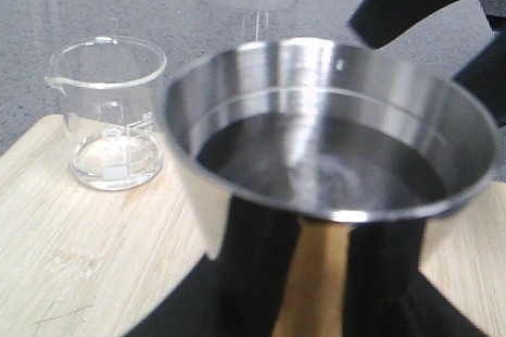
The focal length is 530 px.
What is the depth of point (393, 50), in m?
0.491
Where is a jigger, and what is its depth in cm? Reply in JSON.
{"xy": [319, 148], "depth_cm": 10.0}
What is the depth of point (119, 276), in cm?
22.0
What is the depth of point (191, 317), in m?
0.072
